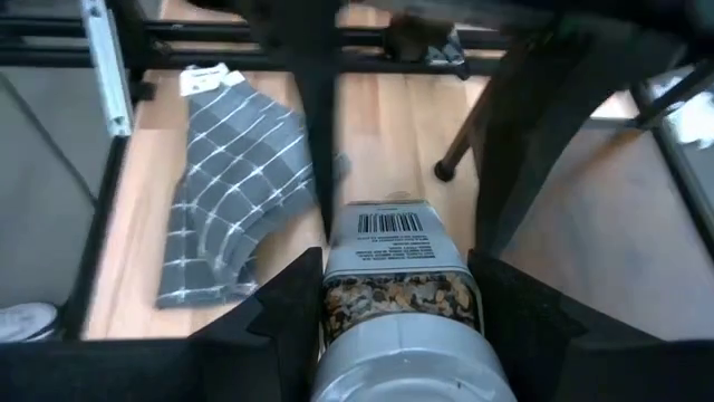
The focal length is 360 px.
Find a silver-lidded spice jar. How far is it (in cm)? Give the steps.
Location: (397, 271)
Edge pixels: (325, 275), (462, 262)
Span in the image = √((462 - 325)² + (275 - 262)²) = 138 px
Real span ≈ 3.5 cm
Distance from the camera = focal length × real span / span in the image = 360 × 3.5 / 138 = 9.1 cm
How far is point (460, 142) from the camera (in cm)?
40.0
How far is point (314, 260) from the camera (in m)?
0.10
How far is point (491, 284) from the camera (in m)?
0.08
